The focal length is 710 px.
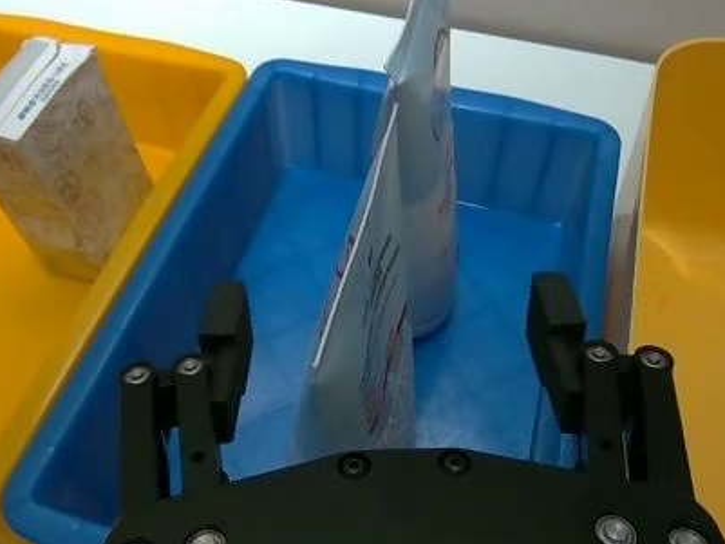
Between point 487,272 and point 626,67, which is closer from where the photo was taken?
point 487,272

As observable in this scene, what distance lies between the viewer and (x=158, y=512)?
0.391 feet

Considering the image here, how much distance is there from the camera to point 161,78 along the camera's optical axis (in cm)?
36.9

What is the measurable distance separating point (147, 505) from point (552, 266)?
27.3cm

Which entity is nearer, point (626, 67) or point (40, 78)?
point (40, 78)

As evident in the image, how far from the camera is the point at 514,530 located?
0.364 feet

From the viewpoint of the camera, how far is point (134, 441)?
0.14 m

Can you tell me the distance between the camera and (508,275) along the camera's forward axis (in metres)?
0.36

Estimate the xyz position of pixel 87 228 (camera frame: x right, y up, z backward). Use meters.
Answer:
(-0.128, 0.021, -0.330)

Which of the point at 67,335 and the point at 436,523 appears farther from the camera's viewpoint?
the point at 67,335

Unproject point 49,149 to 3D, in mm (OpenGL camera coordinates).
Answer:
(-131, 51, -292)

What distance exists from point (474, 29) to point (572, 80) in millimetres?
83

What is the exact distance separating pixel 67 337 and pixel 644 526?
0.21m

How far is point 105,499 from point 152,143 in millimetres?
214

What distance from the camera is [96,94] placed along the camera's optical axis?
12.37 inches

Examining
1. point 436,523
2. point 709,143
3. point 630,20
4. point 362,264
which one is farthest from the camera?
point 630,20

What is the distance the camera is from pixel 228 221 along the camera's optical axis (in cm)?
34.0

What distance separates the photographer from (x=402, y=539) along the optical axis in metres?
0.11

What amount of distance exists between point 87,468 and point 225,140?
15.2 centimetres

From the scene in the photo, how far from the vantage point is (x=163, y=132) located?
40.2 cm

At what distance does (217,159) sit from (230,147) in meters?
0.01

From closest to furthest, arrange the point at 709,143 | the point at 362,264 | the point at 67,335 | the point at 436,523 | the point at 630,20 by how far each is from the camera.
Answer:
1. the point at 436,523
2. the point at 362,264
3. the point at 67,335
4. the point at 709,143
5. the point at 630,20

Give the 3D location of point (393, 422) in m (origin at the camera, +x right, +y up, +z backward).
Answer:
(0.009, -0.042, -0.203)
